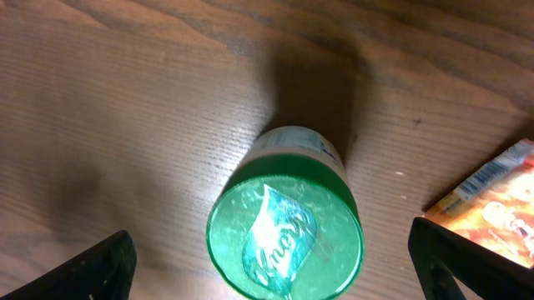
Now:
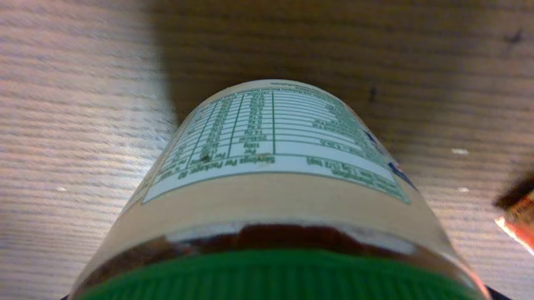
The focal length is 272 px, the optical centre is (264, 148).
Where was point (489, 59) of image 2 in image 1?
[408, 128]
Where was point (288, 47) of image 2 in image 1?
[318, 111]
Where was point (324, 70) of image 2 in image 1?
[333, 123]
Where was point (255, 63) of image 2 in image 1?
[303, 116]
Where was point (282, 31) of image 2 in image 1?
[316, 104]
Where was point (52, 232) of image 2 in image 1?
[172, 189]
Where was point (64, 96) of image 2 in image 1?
[212, 117]
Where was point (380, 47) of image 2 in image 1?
[358, 117]
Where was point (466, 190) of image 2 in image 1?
[405, 197]
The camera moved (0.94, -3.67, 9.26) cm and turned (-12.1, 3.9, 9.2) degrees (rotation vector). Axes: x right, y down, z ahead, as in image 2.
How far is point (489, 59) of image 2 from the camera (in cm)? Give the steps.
Match in image 1: (408, 128)
Lens distortion: small
With the camera's turn undone = (408, 128) rotated by (12.1, -3.9, -9.2) degrees = (382, 48)
Disparity in x = 382 - 489 = -107 px
Pixels from centre = 382 - 264 = 118 px
Depth = (focal length * move right - pixels from centre * move ahead) / disparity = (272 * 0.94 - 118 * 9.26) / (-107) = (255.68 - 1092.68) / (-107) = -837 / (-107) = 7.8 cm
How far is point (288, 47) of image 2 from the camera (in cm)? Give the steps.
Match in image 1: (318, 111)
Lens distortion: small
With the camera's turn undone = (318, 111) rotated by (12.1, -3.9, -9.2) degrees = (290, 44)
Disparity in y = 44 - 47 = -3 px, too small to triangulate
Estimated depth ≈ 7.7 cm
